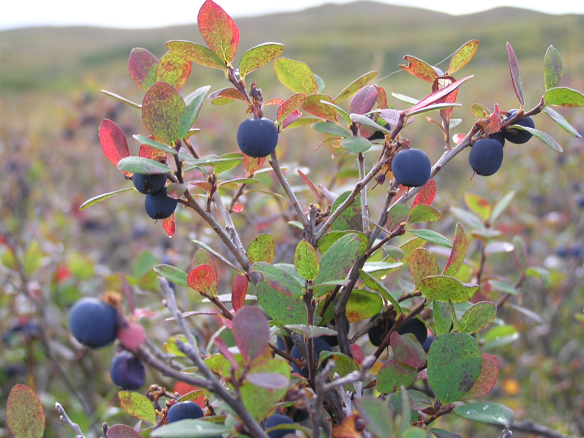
**Question:** From where this photo was taken, how far away is the green leaf located at x=454, y=365? Reply in plain English.
**Answer:** From the lens, the green leaf located at x=454, y=365 is about 12.9 centimetres away.

**Question:** What distance is the blueberry located at x=93, y=322 from the camera at? Reply in plain English.
**Answer:** Looking through the camera, the blueberry located at x=93, y=322 is about 11.7 centimetres away.

**Question:** Say the depth of the red leaf located at x=515, y=74. Reply in plain English.
**Answer:** In camera coordinates, the red leaf located at x=515, y=74 has a depth of 13.8 centimetres.

**Question:** Tell me how far it is between the red leaf located at x=515, y=74 and the cluster of berries located at x=155, y=195. Reply in plain English.
**Answer:** distance from the red leaf located at x=515, y=74 to the cluster of berries located at x=155, y=195 is roughly 8.3 centimetres

**Question:** How far back from the lens is the cluster of berries located at x=155, y=195? Reply in plain English.
**Answer:** From the viewpoint of this photo, the cluster of berries located at x=155, y=195 is 13.4 centimetres away.

**Question:** Estimate depth: point x=442, y=319. Reply in plain English.
**Answer:** The estimated depth of point x=442, y=319 from the camera is 13.5 centimetres.

**Question:** How far away from the viewer does point x=147, y=186 sit? Reply in plain English.
**Answer:** Along the camera's viewing axis, point x=147, y=186 is 13.0 centimetres out.

**Question:** So how far is the blueberry located at x=93, y=322 from the green leaf located at x=454, y=365? Reply in plain English.
**Answer:** The Euclidean distance from the blueberry located at x=93, y=322 to the green leaf located at x=454, y=365 measures 7.2 centimetres.

